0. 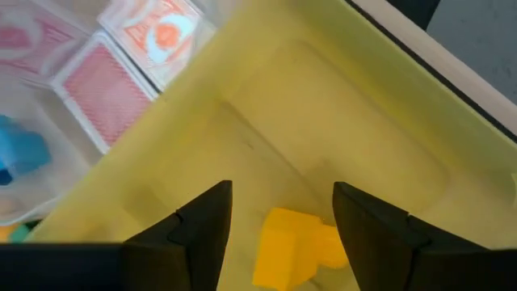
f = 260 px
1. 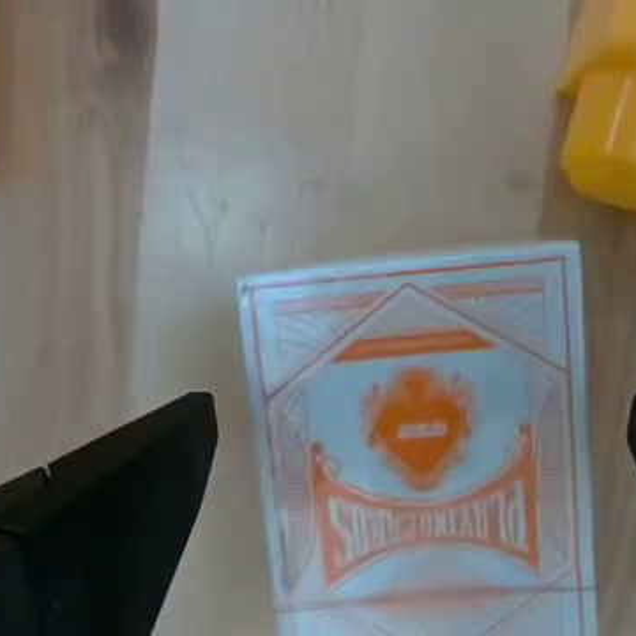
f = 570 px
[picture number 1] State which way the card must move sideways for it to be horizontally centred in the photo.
Left.

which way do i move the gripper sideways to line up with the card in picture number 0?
Left.

